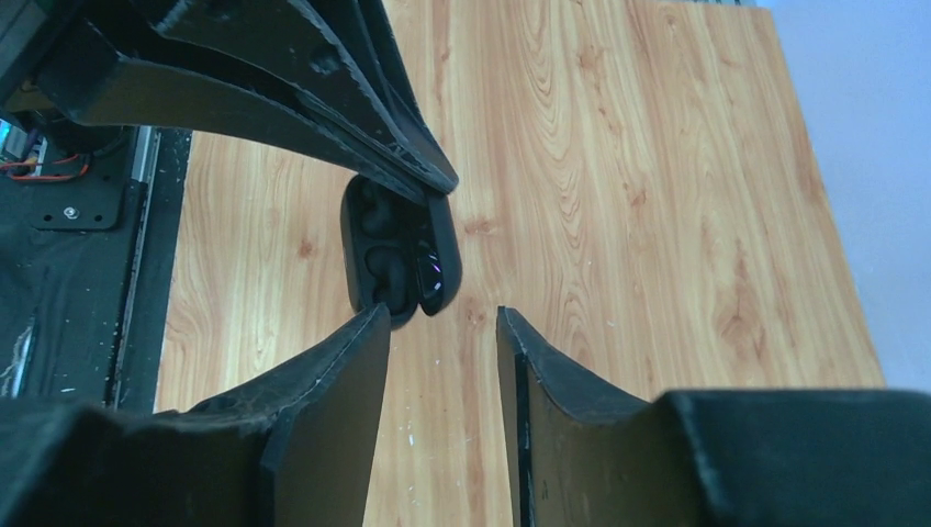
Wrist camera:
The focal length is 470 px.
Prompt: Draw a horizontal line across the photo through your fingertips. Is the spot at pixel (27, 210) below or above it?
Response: In the photo, the spot at pixel (27, 210) is above the fingertips.

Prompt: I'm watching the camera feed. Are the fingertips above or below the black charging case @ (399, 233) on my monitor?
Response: The fingertips appear below the black charging case @ (399, 233) in the camera image.

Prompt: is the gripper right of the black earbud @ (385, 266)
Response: yep

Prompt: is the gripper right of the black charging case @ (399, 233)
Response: yep

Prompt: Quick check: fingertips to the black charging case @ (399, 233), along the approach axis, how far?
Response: In the gripper's forward direction, the gap from the tips to the black charging case @ (399, 233) measures 44 mm.

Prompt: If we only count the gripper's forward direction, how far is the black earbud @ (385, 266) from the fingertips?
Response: The forward distance from the fingertips along the approach axis to the black earbud @ (385, 266) is 30 mm.

